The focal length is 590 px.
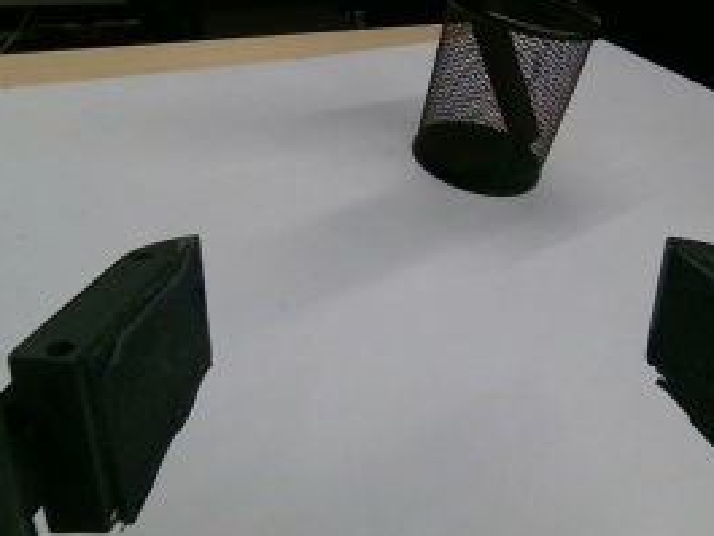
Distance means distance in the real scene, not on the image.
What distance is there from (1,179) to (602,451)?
0.945 feet

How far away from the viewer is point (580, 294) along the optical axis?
283mm

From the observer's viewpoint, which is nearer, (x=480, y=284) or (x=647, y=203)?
(x=480, y=284)

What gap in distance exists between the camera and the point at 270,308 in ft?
0.802

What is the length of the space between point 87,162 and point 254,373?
160 mm

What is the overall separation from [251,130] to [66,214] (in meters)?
0.126

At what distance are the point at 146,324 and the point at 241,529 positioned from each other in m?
0.114

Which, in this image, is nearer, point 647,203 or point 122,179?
point 122,179

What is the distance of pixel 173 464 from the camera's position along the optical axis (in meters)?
0.185

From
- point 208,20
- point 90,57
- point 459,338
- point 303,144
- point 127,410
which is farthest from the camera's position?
point 208,20

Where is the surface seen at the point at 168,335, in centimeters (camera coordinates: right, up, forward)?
(-2.8, -1.0, 8.9)

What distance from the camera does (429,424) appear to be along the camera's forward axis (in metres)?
0.211

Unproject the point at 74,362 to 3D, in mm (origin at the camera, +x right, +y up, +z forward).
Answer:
(-32, -11, 68)

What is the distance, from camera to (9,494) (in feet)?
0.183

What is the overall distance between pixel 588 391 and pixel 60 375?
214 mm

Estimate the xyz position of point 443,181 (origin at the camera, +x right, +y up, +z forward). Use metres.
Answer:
(0.052, 0.051, 0.346)

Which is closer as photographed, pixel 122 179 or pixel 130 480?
pixel 130 480

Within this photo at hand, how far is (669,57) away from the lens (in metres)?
1.244

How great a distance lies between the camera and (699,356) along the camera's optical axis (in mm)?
88

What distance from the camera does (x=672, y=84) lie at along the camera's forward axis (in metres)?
0.569

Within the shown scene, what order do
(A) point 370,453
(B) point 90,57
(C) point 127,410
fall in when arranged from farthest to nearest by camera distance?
(B) point 90,57
(A) point 370,453
(C) point 127,410

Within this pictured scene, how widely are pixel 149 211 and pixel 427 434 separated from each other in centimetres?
16.6

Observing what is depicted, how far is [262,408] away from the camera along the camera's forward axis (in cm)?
20.6
